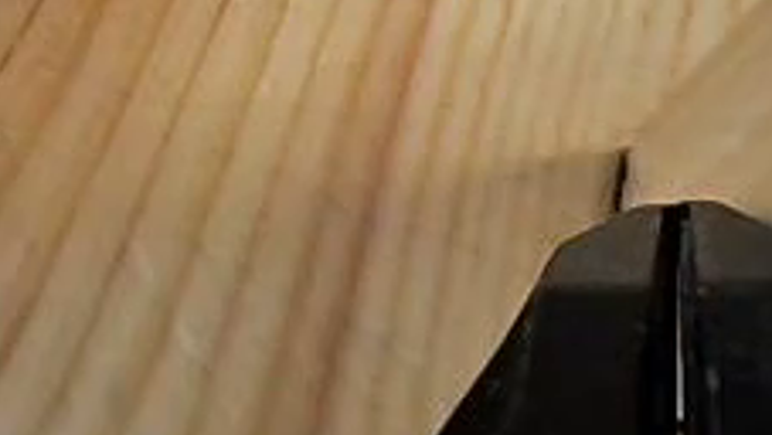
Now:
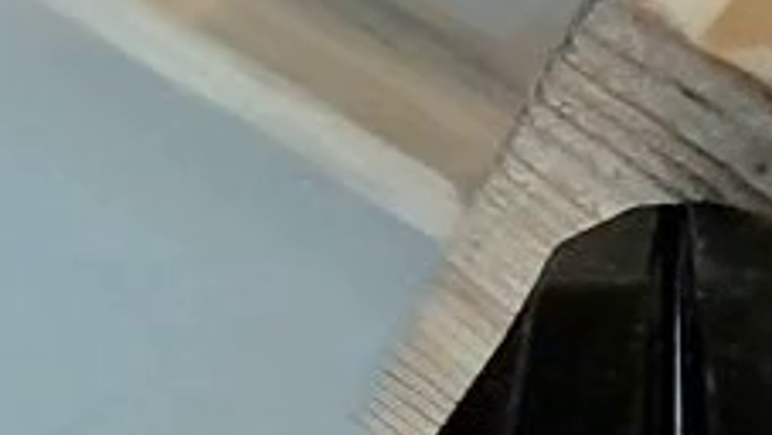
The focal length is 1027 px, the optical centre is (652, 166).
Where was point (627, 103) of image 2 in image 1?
moved
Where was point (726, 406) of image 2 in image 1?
on the gripper
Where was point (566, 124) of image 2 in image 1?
moved
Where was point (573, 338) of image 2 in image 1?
on the gripper
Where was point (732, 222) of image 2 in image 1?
on the gripper
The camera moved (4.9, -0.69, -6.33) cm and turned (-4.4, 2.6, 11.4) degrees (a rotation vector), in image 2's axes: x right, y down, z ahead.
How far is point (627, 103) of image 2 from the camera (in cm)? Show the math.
Match in image 1: it moved, so can't triangulate
Depth ≈ 9.5 cm
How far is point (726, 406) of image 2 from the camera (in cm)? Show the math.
Match in image 1: it moves with the camera, so can't triangulate
Depth ≈ 6.7 cm
